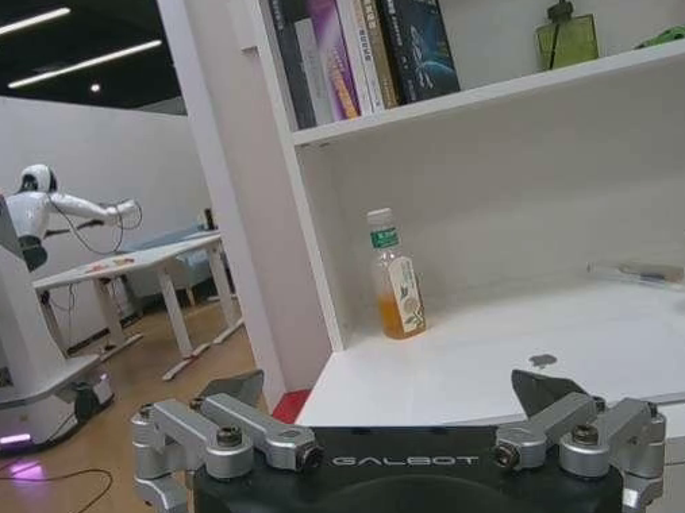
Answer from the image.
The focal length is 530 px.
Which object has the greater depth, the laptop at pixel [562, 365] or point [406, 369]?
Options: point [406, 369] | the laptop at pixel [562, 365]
point [406, 369]
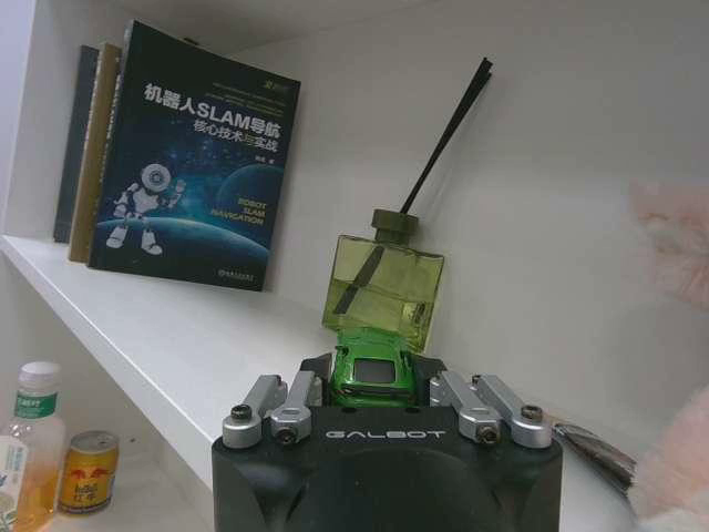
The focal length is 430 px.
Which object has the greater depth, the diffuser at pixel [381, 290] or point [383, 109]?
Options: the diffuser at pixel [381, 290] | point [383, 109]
point [383, 109]
